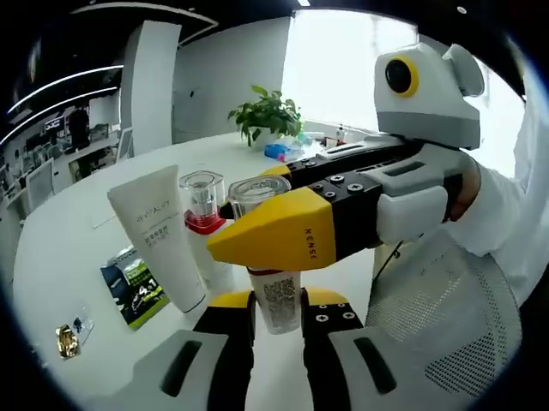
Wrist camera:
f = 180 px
Q1. Say the depth of the white tube at (160, 234).
(1) 64 millimetres
(2) 221 millimetres
(3) 119 millimetres
A1. 3

Q2. Say how far the white tube at (160, 234) is from the green-and-blue sachet at (134, 288).
(1) 41 millimetres
(2) 87 millimetres
(3) 182 millimetres
A2. 3

Q3. Relative to the camera, is the green-and-blue sachet at (134, 288) nearer than the white bottle at (280, 300)?
(1) No
(2) Yes
A3. 1

Q4. Please report the distance between the lens and the spot at (235, 76).
(1) 1411 millimetres
(2) 869 millimetres
(3) 3723 millimetres
(4) 2292 millimetres
A4. 4

Q5. does the camera sit more than 80 millimetres from the red collar at (204, 224)
(1) No
(2) Yes
A5. 2

Q6. Work out which of the spot at (280, 196) and the potted plant at (268, 112) is closer to the camera.
(1) the potted plant at (268, 112)
(2) the spot at (280, 196)
A6. 2

